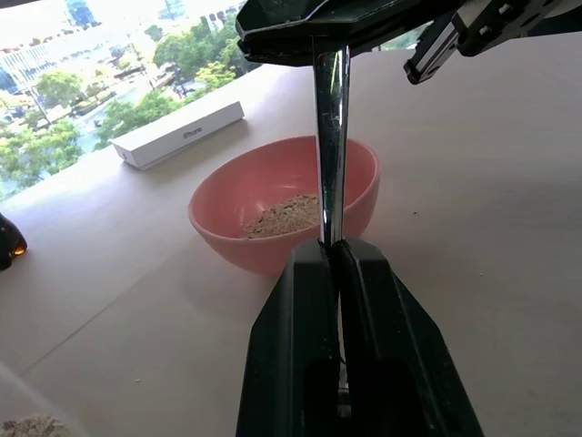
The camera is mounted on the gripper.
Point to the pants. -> I can't tell, because I don't see any pants.
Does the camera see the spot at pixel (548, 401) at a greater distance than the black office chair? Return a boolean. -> I'd need a view that shows the black office chair, and this one doesn't.
